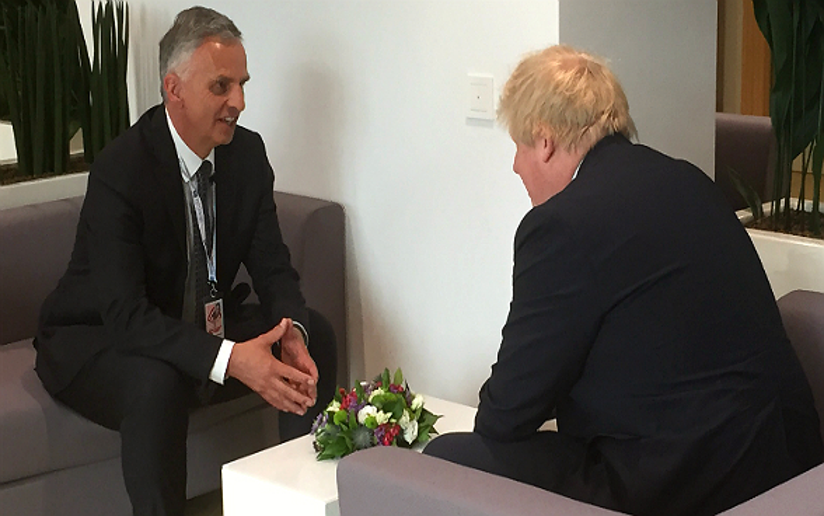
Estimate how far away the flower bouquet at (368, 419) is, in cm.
235.2
